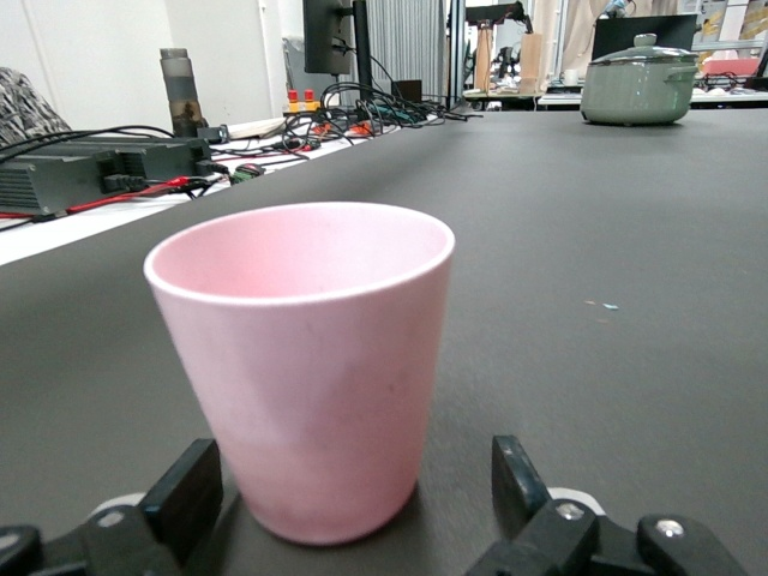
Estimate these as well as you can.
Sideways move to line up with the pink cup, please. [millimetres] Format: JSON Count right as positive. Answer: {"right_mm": -6}
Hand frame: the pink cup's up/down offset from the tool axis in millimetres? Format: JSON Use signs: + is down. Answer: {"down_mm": -53}
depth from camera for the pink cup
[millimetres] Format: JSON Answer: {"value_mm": 94}
